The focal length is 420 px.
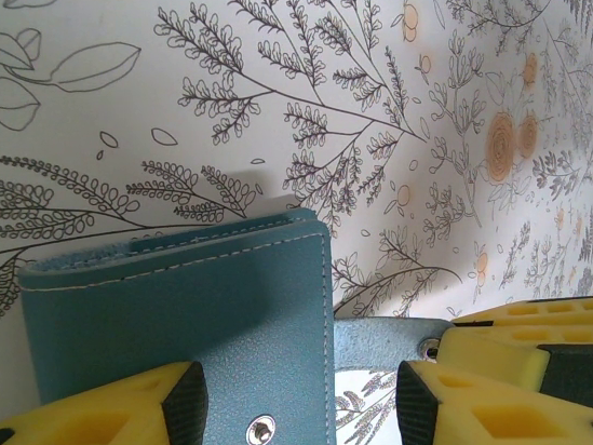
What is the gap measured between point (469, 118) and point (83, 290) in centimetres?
19.0

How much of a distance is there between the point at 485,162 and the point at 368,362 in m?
0.13

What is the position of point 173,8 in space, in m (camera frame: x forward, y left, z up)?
(0.100, 0.029, 0.051)

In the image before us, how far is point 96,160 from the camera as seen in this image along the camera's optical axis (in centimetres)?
9.2

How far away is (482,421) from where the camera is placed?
69 mm

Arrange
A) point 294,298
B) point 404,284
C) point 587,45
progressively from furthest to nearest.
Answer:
point 587,45, point 404,284, point 294,298

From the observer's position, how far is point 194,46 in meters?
0.10

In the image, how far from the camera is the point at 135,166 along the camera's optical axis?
0.323ft

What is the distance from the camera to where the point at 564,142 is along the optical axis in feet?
1.03

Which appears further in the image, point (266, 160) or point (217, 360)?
point (266, 160)

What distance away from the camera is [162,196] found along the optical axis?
0.10 meters

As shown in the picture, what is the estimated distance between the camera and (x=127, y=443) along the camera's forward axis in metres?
0.06

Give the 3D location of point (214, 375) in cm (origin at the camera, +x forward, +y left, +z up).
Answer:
(9.9, 2.0, -3.6)

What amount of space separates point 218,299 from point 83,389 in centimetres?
3.2

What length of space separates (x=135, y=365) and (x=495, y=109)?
0.712 feet

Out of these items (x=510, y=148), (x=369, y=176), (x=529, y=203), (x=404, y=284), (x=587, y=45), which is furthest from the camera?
(x=587, y=45)

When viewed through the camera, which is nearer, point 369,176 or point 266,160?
point 266,160

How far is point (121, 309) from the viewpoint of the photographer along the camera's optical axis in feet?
0.28

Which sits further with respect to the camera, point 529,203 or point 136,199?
point 529,203

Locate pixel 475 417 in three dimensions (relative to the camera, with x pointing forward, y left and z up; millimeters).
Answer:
(68, -29, -32)

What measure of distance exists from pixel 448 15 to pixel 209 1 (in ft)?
0.40

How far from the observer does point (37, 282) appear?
0.262ft

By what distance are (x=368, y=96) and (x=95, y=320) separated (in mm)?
116
